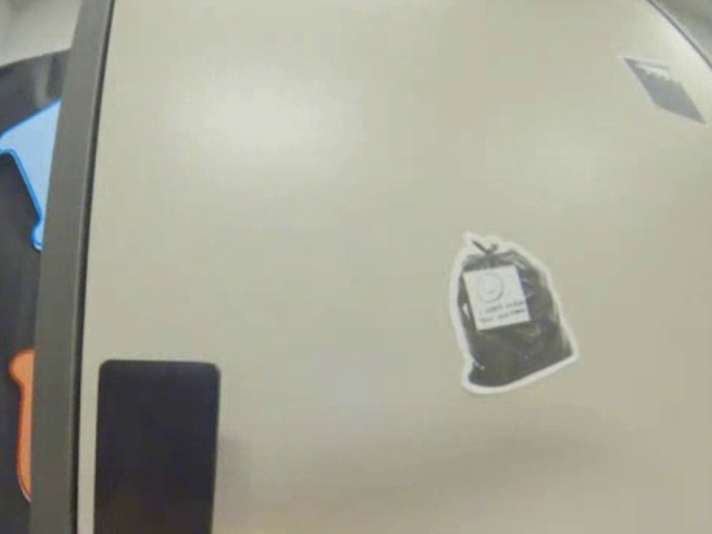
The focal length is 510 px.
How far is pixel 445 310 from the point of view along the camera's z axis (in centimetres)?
15.4

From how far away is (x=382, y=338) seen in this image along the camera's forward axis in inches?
5.89

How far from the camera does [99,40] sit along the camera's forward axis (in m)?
0.197

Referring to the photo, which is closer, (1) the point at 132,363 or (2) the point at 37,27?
(1) the point at 132,363

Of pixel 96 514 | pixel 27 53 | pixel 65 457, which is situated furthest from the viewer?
pixel 27 53

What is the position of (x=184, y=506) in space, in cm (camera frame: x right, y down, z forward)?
(-3.5, 6.1, 9.3)

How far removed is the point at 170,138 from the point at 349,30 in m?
0.099

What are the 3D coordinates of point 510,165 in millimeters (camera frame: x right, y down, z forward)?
(60, -43, 175)

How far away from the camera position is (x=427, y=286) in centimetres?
15.6

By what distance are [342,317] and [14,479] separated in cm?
74.2

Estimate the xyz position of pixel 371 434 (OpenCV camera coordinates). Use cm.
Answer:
(0.7, 5.4, 14.0)

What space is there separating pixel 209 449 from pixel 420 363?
0.237ft

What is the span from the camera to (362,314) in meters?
0.152

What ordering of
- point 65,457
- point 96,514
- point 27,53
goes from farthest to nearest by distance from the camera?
point 27,53 → point 65,457 → point 96,514

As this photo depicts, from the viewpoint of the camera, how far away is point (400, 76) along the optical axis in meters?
0.188

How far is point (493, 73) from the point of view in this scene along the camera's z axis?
0.193 m

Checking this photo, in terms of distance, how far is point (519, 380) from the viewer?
0.485 ft

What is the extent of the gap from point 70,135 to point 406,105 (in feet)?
0.441

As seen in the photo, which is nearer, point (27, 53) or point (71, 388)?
point (71, 388)

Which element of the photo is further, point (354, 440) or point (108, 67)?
point (108, 67)

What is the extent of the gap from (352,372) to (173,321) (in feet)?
0.195

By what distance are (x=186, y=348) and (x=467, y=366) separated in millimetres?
88

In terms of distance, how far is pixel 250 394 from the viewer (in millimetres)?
141
